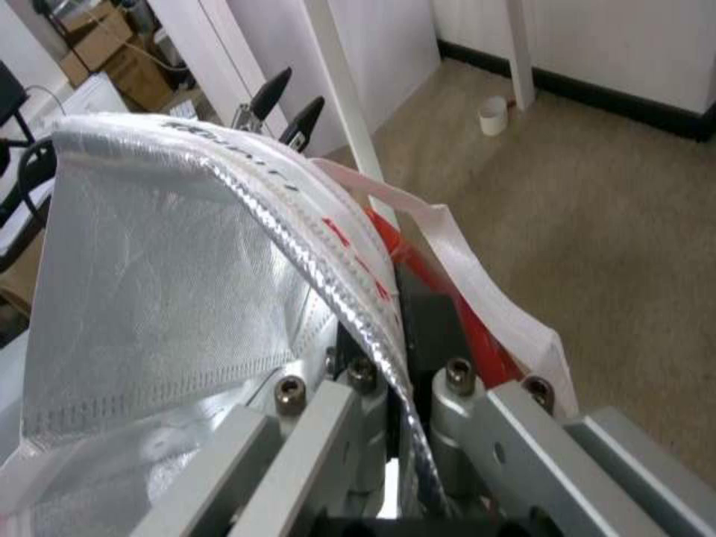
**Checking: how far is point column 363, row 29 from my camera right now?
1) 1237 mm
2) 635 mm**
1

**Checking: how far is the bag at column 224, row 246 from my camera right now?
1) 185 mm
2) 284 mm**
1

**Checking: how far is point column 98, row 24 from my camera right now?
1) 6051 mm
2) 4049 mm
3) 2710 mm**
3

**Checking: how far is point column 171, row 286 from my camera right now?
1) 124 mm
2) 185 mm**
2

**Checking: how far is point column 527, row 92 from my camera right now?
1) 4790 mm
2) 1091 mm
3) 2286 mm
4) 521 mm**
2

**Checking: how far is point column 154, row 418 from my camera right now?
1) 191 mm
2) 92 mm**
1

